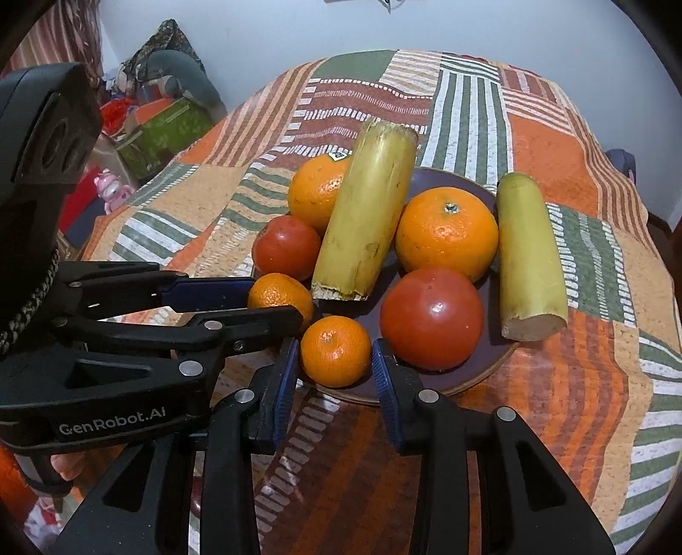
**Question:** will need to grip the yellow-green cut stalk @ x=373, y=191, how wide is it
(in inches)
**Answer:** 1.4

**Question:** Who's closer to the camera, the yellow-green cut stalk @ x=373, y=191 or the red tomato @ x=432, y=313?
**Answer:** red tomato

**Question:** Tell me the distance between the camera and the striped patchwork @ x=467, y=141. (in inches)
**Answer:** 9.6

